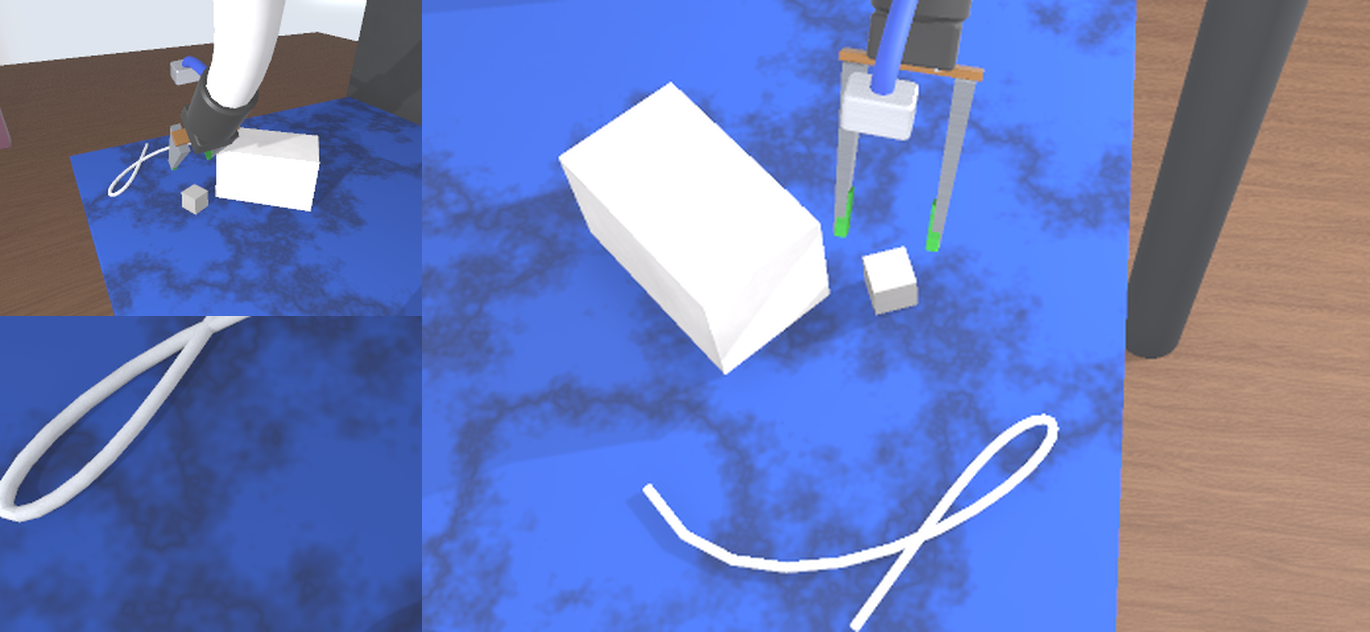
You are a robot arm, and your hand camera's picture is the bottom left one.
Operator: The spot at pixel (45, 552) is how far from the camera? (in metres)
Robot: That's 0.238 metres.
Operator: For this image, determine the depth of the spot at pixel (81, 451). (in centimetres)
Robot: About 25.4 centimetres.
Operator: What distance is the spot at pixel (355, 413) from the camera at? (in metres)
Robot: About 0.240 metres from the camera.
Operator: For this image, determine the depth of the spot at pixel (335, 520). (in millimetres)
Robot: Roughly 221 millimetres.
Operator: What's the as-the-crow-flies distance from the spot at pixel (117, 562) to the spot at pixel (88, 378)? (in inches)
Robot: Approximately 3.6 inches.
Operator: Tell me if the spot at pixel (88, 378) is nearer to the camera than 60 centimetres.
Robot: Yes
